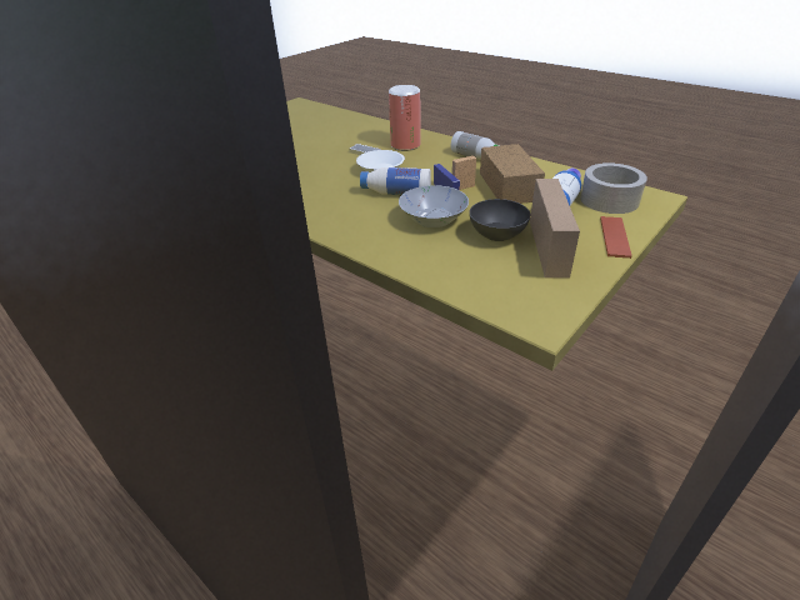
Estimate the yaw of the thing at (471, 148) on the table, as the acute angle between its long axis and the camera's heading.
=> 47 deg
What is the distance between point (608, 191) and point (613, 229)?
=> 7.3 cm
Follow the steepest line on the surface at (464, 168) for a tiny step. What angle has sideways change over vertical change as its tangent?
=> 1 deg
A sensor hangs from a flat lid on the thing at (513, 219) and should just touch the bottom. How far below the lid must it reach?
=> 3.3 cm
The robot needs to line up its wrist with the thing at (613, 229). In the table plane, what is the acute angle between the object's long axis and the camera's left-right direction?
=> 78 deg
